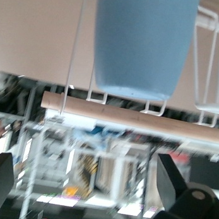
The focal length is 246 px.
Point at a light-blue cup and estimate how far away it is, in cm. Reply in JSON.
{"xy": [149, 16], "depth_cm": 15.4}
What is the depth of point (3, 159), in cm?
13.8
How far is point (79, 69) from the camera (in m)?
0.687
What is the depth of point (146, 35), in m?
0.153
